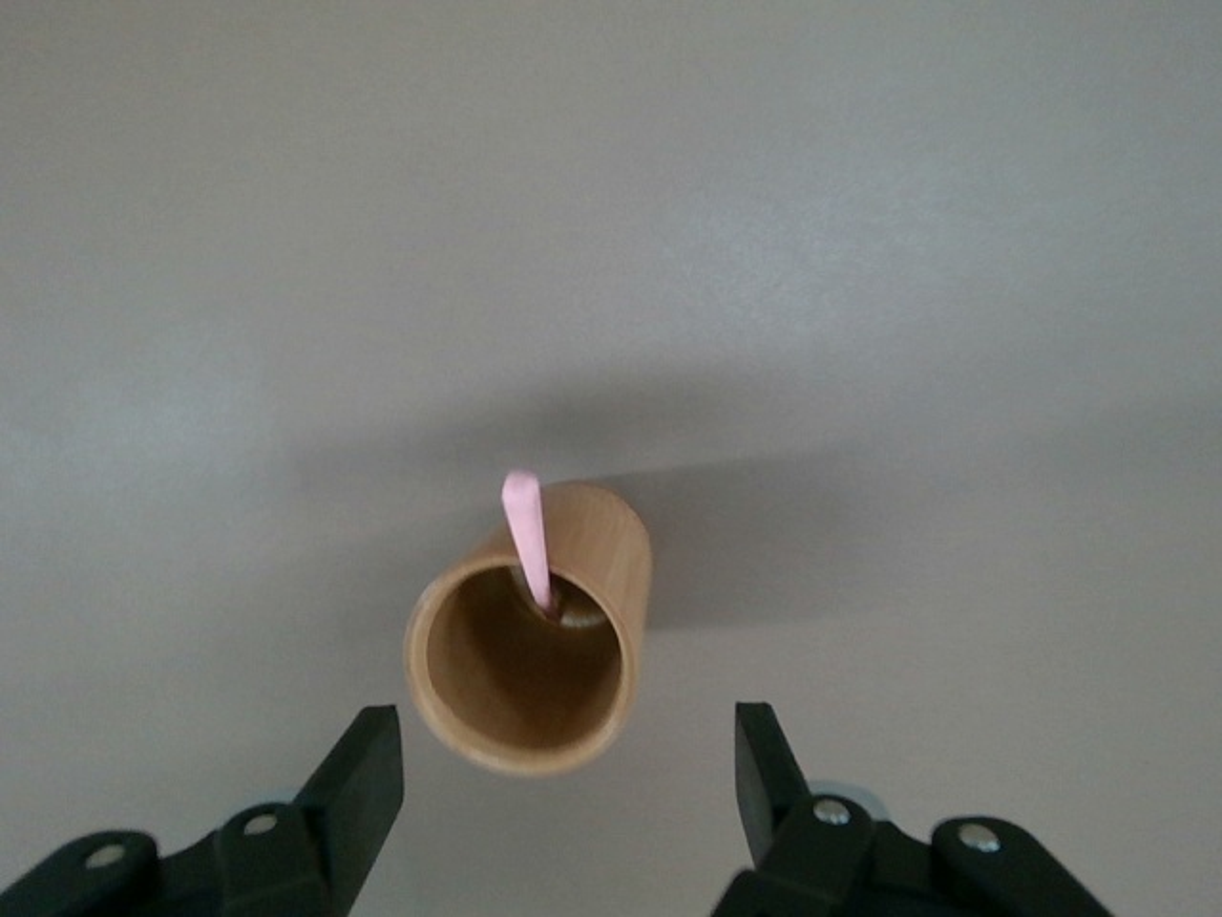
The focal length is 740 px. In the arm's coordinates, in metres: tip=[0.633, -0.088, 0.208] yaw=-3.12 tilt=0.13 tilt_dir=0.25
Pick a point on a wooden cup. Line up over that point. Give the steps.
Wooden cup: pixel (535, 656)
Where the gripper would land: (624, 572)
Offset right in the image ≈ -0.048 m
Offset up in the image ≈ -0.058 m
Image right, in the arm's axes = (cos(yaw), sin(yaw)) = (cos(-3.12), sin(-3.12)) = (-1.000, -0.022)
Image up, in the arm's axes = (-sin(yaw), cos(yaw)) = (0.022, -1.000)
Move = offset right × image right + offset up × image up = -0.048 × (-1.000, -0.022) + (-0.058) × (0.022, -1.000) = (0.047, 0.059) m
Goal = tip + move = (0.633, -0.088) + (0.047, 0.059) = (0.680, -0.029) m
Length of the move = √(0.047² + 0.059²) = 0.075 m
Lined up before moving (within 0.02 m)? 0.075 ≥ 0.02, so no
